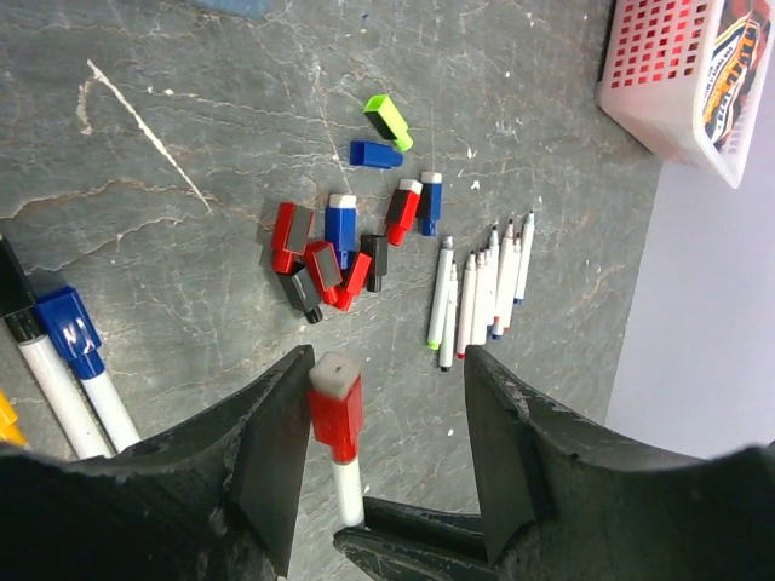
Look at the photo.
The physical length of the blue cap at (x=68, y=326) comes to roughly 3.4 centimeters.
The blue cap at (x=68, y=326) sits 16.4 centimeters from the camera.
